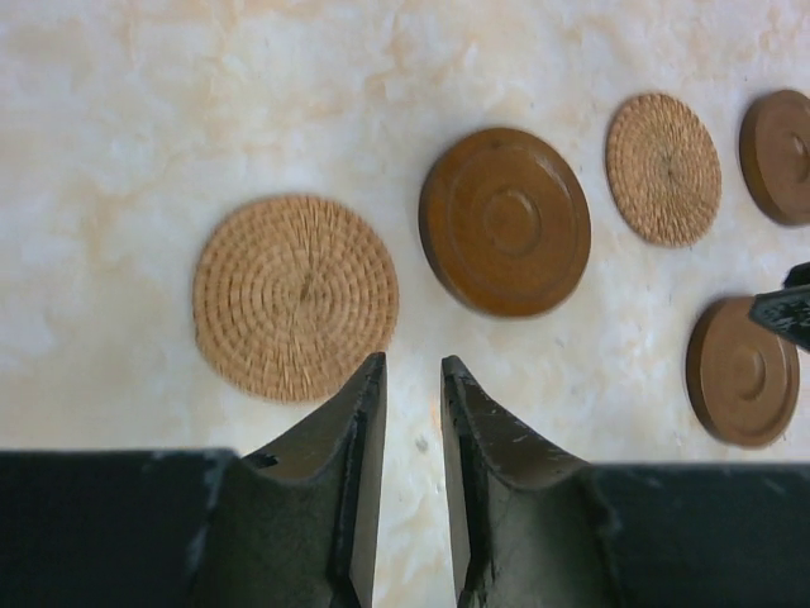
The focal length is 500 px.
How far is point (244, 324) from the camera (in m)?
0.22
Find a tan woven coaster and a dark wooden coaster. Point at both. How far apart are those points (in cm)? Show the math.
Tan woven coaster: at (296, 294), depth ≈ 23.2 cm
Dark wooden coaster: at (775, 133), depth ≈ 37.8 cm
Offset across the image ≈ 35.9 cm
Depth offset = 37.8 - 23.2 = 14.6 cm
Distance = sqrt(offset across the image^2 + depth offset^2) = sqrt(35.9^2 + 14.6^2) = 38.8 cm
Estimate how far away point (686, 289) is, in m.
0.34
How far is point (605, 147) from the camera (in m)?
0.32
